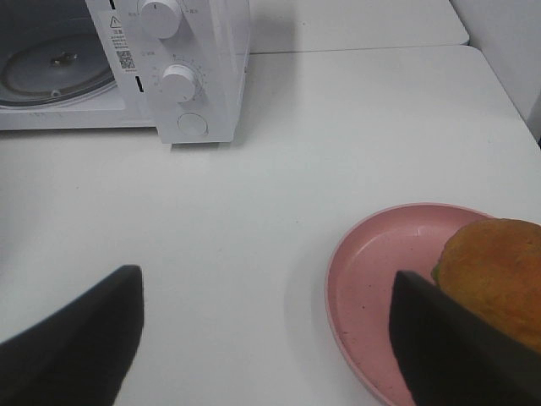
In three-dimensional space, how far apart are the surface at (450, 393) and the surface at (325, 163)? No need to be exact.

Looks like 41 cm.

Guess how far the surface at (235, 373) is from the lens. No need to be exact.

33 cm.

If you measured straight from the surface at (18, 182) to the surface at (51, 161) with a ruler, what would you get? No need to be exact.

Just about 4 cm.

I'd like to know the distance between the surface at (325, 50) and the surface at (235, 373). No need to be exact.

I get 52 cm.

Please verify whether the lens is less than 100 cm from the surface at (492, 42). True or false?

true

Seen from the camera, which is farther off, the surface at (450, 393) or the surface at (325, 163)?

Looks like the surface at (325, 163).

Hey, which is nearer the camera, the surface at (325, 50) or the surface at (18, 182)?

That's the surface at (18, 182).

